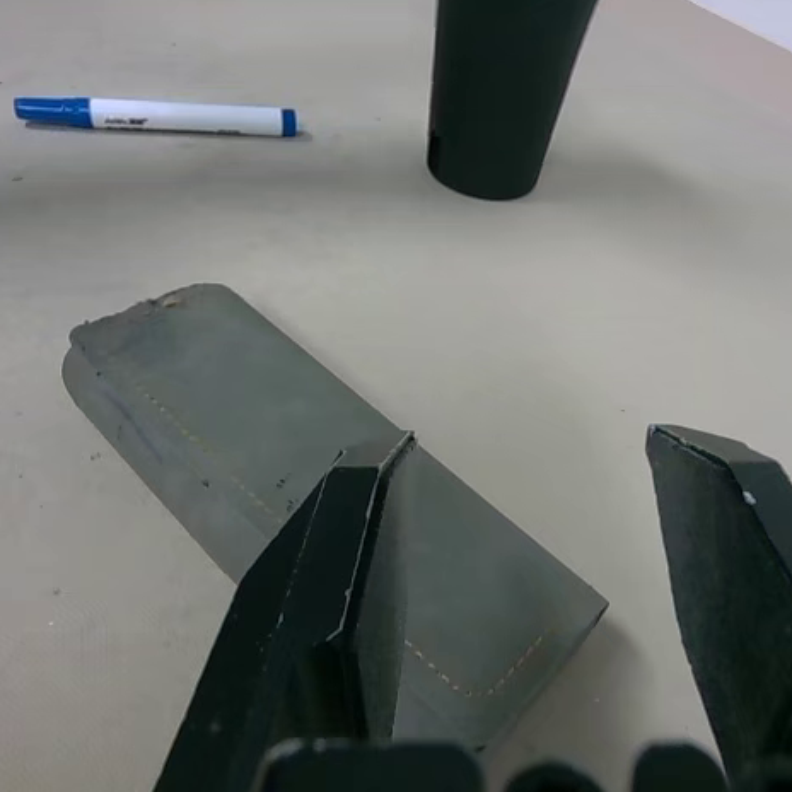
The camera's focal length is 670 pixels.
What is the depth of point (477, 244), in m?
0.289
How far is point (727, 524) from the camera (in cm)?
7.6
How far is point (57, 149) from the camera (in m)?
0.289
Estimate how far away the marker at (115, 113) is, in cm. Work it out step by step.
Real size ≈ 12.3 cm
Opposite edges: (14, 109), (295, 122)
Size in pixels = √((295 - 14)² + (122 - 109)²) = 281 px
Distance = focal length × real size / size in pixels = 670 × 12.3 / 281 = 29.3 cm
